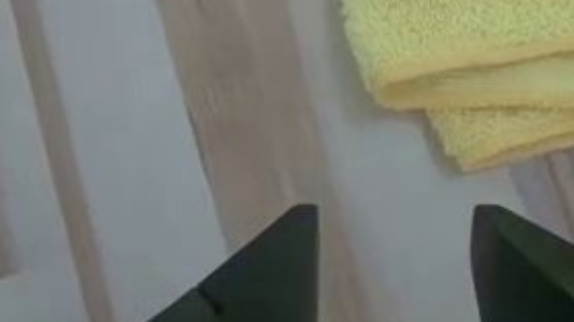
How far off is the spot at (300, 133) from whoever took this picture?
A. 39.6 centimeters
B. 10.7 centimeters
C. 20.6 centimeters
C
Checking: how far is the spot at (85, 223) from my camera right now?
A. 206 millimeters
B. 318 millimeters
A
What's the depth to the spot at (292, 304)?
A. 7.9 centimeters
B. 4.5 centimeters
A
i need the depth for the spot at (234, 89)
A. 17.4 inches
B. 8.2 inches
B
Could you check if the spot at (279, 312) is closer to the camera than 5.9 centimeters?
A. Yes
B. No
B
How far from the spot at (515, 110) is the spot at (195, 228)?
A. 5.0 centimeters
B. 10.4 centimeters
B
